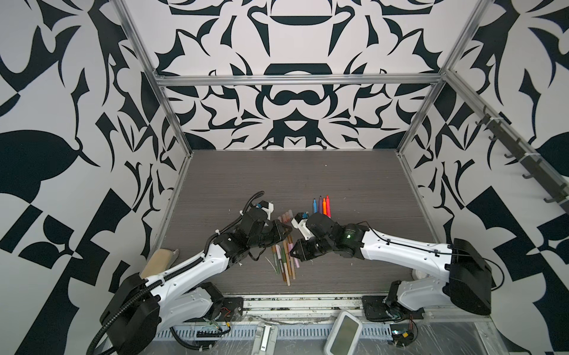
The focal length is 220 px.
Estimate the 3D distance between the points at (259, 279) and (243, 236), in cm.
29.4
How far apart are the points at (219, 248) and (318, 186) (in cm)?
62.7
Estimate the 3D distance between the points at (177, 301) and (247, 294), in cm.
29.9
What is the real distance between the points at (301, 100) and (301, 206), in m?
0.49
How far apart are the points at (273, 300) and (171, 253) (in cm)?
41.8
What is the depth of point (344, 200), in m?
1.04
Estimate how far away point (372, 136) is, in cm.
120.5
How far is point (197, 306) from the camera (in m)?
0.59
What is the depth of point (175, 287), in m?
0.46
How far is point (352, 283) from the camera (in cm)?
80.9
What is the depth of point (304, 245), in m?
0.68
